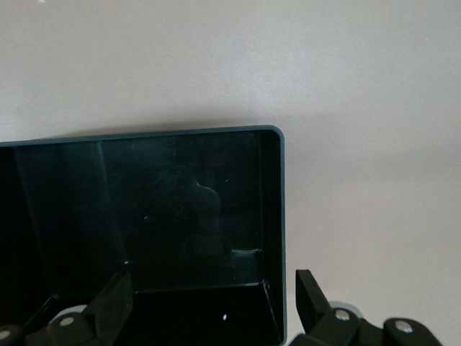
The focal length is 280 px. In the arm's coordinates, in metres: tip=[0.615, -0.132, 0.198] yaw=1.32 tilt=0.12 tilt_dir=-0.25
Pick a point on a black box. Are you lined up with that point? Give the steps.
Black box: at (279, 215)
Where the gripper would land: (222, 183)
Offset right in the picture ≈ 0.060 m
Offset up in the picture ≈ -0.013 m
Picture right, in the arm's axes = (cos(yaw), sin(yaw)) = (cos(1.32), sin(1.32)) = (0.248, 0.969)
Picture up, in the arm's axes = (-sin(yaw), cos(yaw)) = (-0.969, 0.248)
Move = offset right * picture right + offset up * picture up = 0.060 * (0.248, 0.969) + (-0.013) * (-0.969, 0.248) = (0.027, 0.055) m
New position = tip + move = (0.615, -0.132) + (0.027, 0.055) = (0.642, -0.077) m
Distance to move = sqrt(0.027^2 + 0.055^2) = 0.061 m
Lined up (within 0.02 m)? 0.061 >= 0.02, so no
